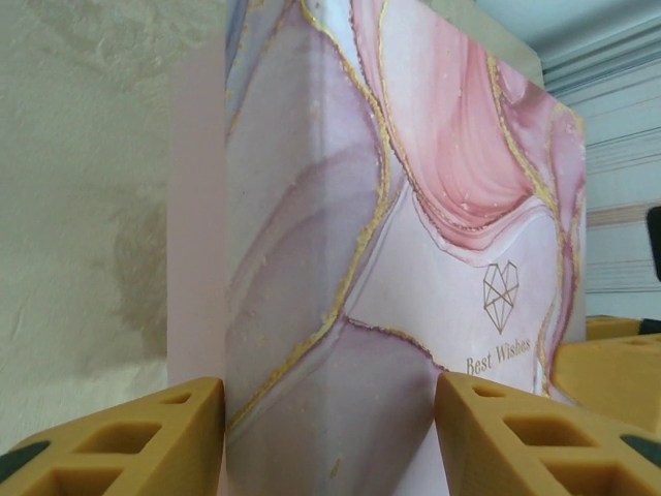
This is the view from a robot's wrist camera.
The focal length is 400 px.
The depth at pixel (27, 198) is 153 millimeters.
Measured from the camera, pixel (149, 225) is 184 millimeters away.
The estimated distance from pixel (27, 198) to pixel (149, 225) is 47 millimeters.
Along the camera's viewing axis, pixel (328, 180) is 70 millimeters out.
The camera is separated from pixel (612, 85) by 625 millimeters.
Along the camera's viewing axis, pixel (92, 333) is 164 millimeters out.
The camera sees pixel (45, 225) at a depth of 157 millimeters.
